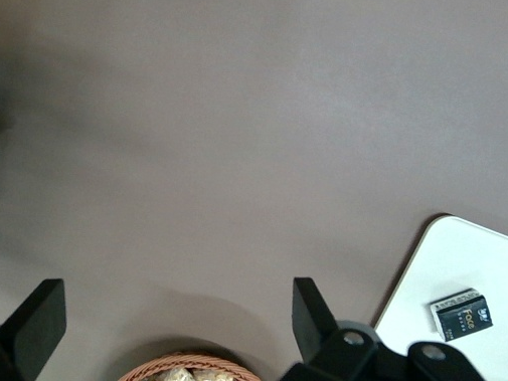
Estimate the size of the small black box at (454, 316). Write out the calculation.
Actual span ≈ 7.1 cm
Opposite edges: (436, 323), (487, 305)
Apparent span = sqrt((487 - 436)^2 + (323 - 305)^2) = 54 px
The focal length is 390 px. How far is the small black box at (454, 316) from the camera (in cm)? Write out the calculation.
Distance from the camera = focal length * actual span / apparent span = 390 * 7.1 / 54 = 51.3 cm
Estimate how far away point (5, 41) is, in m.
0.501
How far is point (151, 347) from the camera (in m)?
0.566
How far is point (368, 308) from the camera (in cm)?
55.0
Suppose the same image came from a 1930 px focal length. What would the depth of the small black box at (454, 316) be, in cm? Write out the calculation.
Distance from the camera = focal length * actual span / apparent span = 1930 * 7.1 / 54 = 253.8 cm
